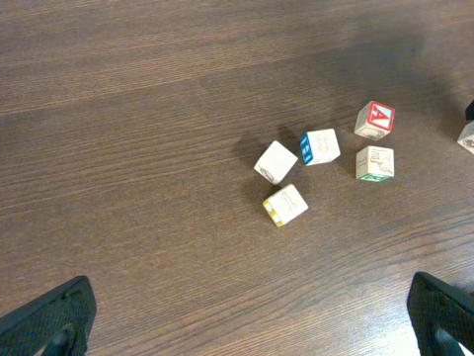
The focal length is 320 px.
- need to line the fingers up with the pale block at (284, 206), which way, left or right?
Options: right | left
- right
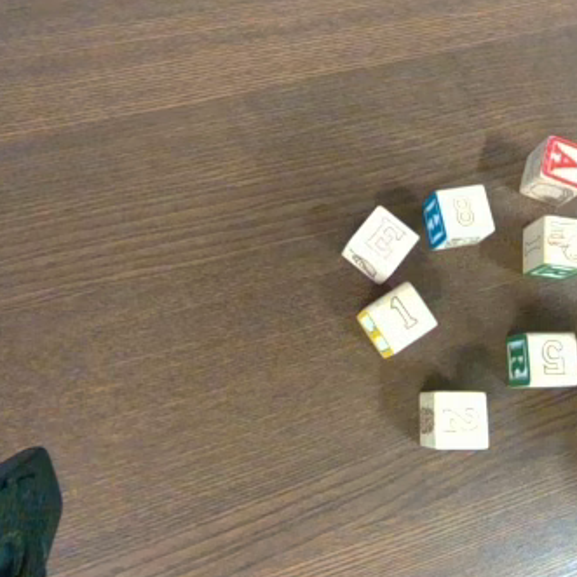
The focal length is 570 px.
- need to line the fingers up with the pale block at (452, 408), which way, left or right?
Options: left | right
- right
